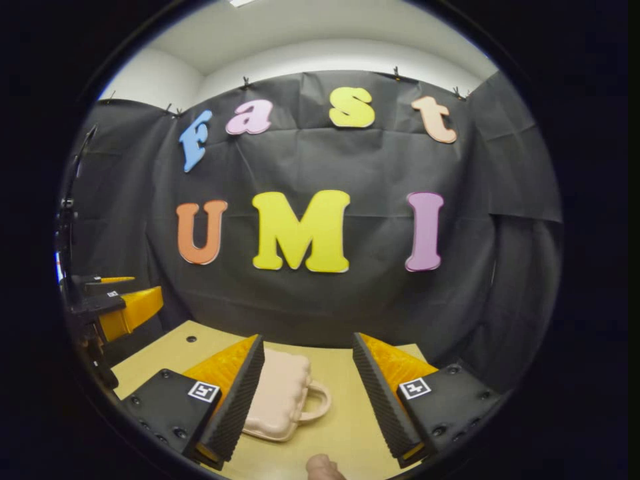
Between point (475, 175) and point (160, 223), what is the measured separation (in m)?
1.48

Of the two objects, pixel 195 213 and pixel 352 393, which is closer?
pixel 352 393

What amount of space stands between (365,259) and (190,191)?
820 mm

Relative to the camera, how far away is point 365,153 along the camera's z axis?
0.73 meters

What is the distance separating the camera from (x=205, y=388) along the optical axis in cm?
6.2

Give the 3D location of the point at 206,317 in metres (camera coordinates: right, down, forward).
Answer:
(-0.529, 0.402, 0.861)

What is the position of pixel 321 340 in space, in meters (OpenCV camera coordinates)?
(0.013, 0.451, 0.791)

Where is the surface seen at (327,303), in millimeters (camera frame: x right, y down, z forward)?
(28, 261, 769)

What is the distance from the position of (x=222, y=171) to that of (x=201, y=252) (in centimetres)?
40.5

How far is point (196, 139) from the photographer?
0.84m

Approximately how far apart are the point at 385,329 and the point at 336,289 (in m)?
0.28

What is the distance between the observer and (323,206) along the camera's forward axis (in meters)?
0.75

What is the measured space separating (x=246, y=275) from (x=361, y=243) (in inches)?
17.89

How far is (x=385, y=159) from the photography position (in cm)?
72.3

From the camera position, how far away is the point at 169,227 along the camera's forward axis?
0.89 m

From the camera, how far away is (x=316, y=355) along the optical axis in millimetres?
744

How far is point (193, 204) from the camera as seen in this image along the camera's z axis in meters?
0.85

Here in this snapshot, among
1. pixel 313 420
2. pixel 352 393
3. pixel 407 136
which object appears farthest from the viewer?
pixel 407 136

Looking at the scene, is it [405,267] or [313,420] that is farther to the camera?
[405,267]

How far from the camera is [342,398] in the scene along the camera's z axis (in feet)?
1.59

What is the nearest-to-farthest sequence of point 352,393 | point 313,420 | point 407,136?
point 313,420, point 352,393, point 407,136

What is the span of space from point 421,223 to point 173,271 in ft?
3.64

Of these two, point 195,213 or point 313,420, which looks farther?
point 195,213
